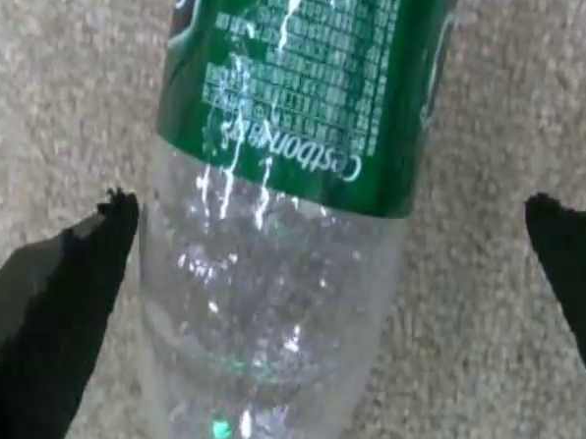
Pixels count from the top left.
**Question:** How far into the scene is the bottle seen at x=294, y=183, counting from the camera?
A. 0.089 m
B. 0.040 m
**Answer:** A.

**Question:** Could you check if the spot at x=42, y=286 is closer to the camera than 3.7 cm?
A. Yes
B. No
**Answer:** B.

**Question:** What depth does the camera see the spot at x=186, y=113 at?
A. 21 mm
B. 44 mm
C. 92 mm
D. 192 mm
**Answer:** C.

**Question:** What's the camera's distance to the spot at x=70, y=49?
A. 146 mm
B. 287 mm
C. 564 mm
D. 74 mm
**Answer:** A.

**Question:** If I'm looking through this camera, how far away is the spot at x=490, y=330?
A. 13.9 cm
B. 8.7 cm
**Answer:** A.

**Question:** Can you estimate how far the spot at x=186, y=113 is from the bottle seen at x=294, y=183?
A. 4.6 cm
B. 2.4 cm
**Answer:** B.

